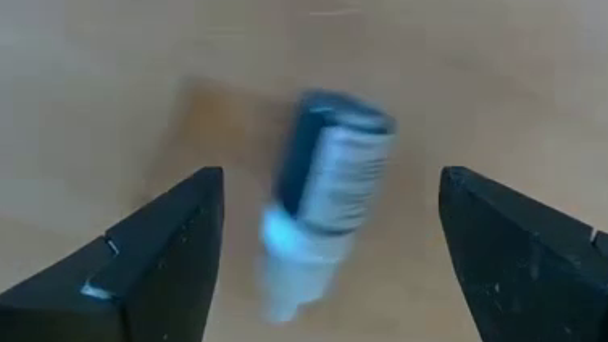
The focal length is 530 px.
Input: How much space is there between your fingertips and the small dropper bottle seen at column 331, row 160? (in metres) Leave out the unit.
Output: 0.015
